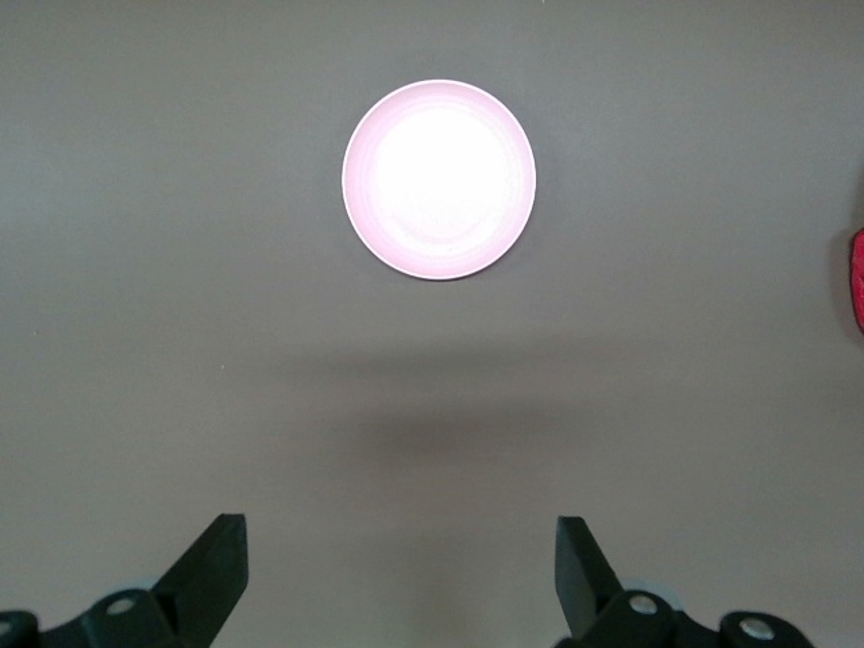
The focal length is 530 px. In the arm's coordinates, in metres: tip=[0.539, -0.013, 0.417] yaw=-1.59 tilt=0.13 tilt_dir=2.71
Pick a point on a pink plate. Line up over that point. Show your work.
Pink plate: pixel (439, 176)
Spot straight below the gripper: (446, 308)
Error right in the picture ≈ -0.005 m
Error up in the picture ≈ 0.141 m
Picture right, in the arm's axes = (cos(yaw), sin(yaw)) = (cos(-1.59), sin(-1.59)) = (-0.019, -1.000)
Picture up, in the arm's axes = (-sin(yaw), cos(yaw)) = (1.000, -0.019)
Move = error right × picture right + error up × picture up = -0.005 × (-0.019, -1.000) + 0.141 × (1.000, -0.019) = (0.141, 0.002) m
Goal = tip + move = (0.539, -0.013) + (0.141, 0.002) = (0.680, -0.011) m
Length of the move = √(0.141² + 0.002²) = 0.141 m
Already lined up (within 0.02 m)? 0.141 ≥ 0.02, so no
